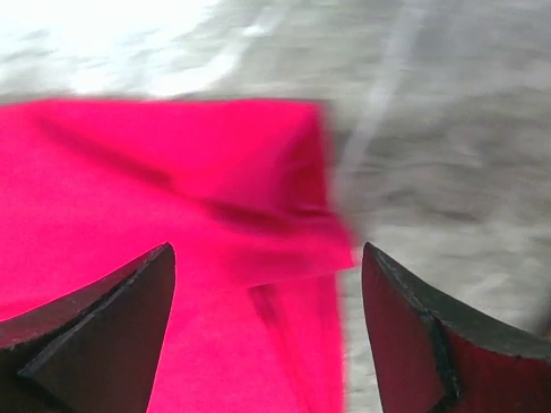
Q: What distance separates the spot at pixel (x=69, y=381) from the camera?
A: 0.078 metres
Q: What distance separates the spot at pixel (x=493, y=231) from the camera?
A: 0.186 metres
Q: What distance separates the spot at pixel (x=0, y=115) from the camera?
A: 0.174 metres
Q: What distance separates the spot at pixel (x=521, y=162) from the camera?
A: 0.174 metres
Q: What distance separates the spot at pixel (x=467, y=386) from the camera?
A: 0.062 metres
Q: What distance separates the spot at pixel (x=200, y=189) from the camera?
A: 0.183 metres
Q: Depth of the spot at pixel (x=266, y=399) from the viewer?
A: 0.226 metres
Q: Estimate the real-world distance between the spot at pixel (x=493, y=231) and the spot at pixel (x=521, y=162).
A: 0.031 metres
